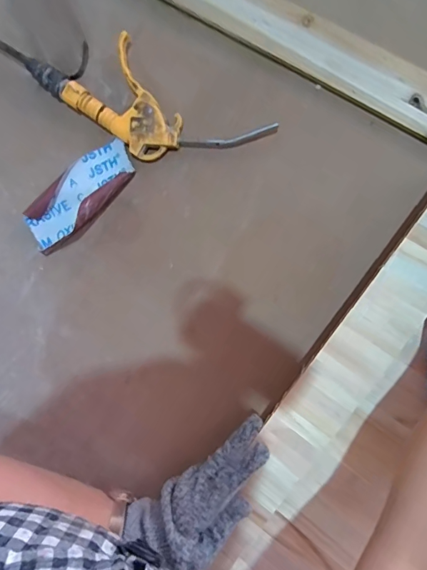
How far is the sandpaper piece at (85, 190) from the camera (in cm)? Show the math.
Edge pixels: (35, 239), (126, 151)
Actual size ≈ 13.8 cm
Size in pixels = √((126 − 35)² + (239 − 151)²) = 127 px
Focal length ≈ 400 px
Distance from the camera = focal length × actual size ÷ size in pixels = 400 × 13.8 ÷ 127 = 43.5 cm
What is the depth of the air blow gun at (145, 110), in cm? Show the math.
Edge pixels: (27, 63), (277, 130)
Actual size ≈ 27.1 cm
Size in pixels = √((277 − 27)² + (130 − 63)²) = 259 px
Distance from the camera = focal length × actual size ÷ size in pixels = 400 × 27.1 ÷ 259 = 41.9 cm
